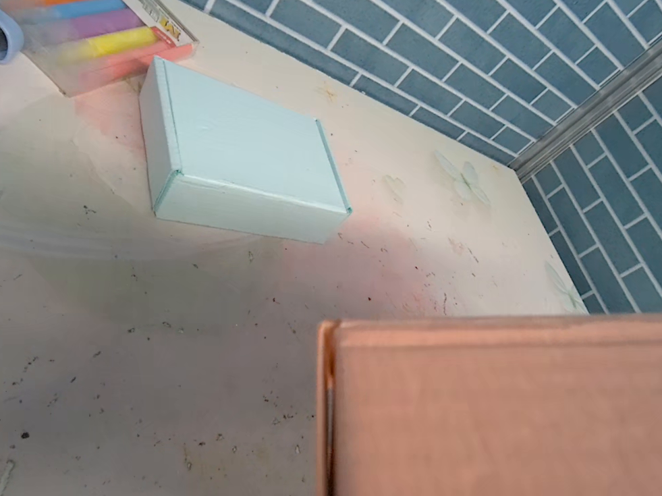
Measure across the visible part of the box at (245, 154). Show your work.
True size ≈ 11.0 cm
Opposite edges: (233, 229), (255, 95)
Size in pixels = sqrt((255 - 233)^2 + (229 - 95)^2) = 136 px
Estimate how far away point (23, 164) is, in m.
0.28
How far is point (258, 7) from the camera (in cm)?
52.9
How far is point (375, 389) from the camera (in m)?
0.06
